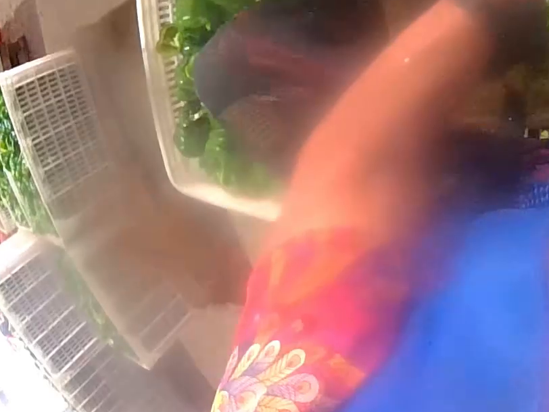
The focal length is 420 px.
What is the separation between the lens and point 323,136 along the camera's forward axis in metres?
0.279

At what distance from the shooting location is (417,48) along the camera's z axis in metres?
0.250

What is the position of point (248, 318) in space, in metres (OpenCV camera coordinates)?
(-0.017, 0.063, 0.233)

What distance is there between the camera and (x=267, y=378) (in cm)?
19.5

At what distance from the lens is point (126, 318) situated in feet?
4.024

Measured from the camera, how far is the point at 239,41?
0.368 metres

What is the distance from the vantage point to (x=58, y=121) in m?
1.048

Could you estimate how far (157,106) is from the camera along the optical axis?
0.793 m

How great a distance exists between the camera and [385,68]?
260 mm

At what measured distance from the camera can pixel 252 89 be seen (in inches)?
14.75
